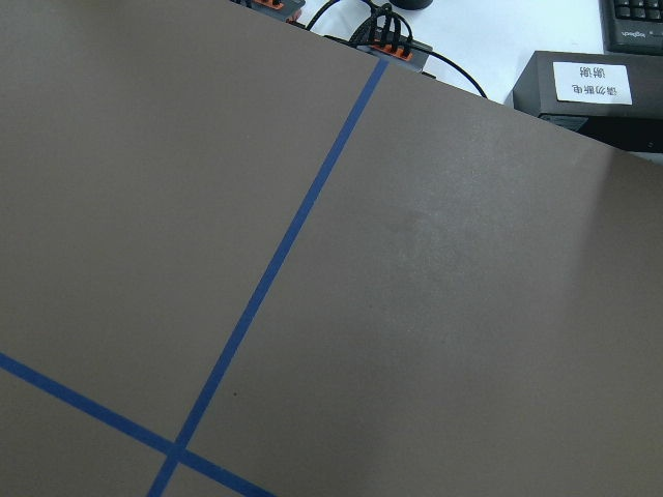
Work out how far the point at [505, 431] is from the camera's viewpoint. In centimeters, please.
It's 37.2 cm away.
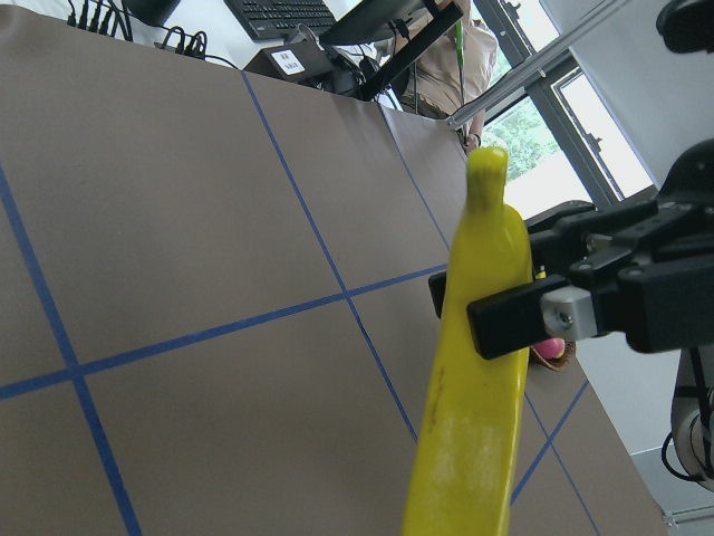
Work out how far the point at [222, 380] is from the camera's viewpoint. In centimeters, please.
It's 53.3 cm away.
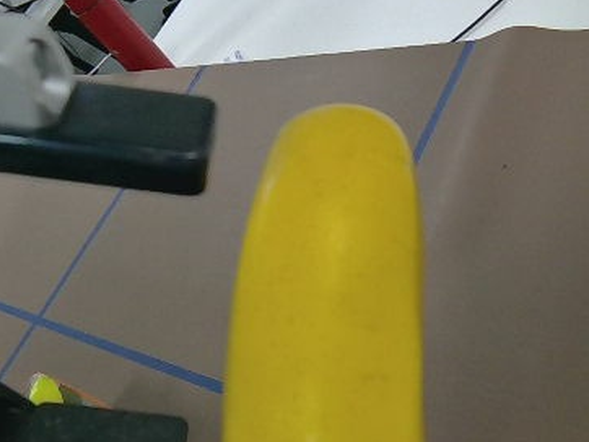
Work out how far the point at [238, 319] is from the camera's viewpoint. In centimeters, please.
It's 14.7 cm away.
